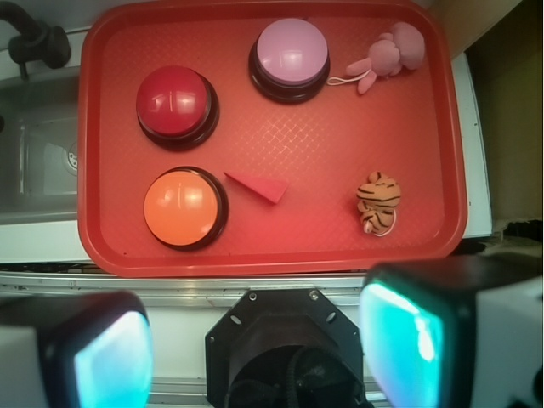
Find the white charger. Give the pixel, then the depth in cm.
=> not in this picture
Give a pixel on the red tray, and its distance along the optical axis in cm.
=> (273, 255), 29.6 cm
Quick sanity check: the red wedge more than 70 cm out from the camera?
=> no
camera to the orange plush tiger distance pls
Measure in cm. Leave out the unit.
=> 25.9
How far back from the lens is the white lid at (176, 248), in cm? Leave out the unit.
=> white lid not visible
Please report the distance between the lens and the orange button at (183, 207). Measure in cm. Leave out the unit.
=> 26.8
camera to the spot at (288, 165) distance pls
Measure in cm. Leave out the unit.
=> 30.3
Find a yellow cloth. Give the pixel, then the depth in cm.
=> not in frame
